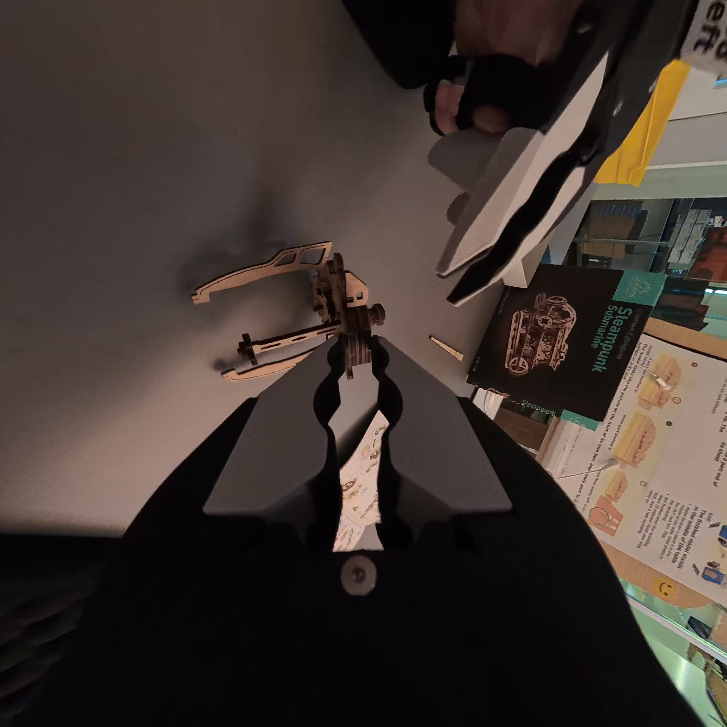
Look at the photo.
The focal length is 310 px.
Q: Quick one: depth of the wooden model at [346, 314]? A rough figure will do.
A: 15 cm
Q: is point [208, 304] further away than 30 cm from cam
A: No
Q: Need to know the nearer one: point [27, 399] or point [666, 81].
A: Point [27, 399]
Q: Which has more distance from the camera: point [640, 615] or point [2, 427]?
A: Point [640, 615]
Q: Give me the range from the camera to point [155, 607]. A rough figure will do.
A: 5 cm
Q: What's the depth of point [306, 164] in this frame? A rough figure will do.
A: 18 cm
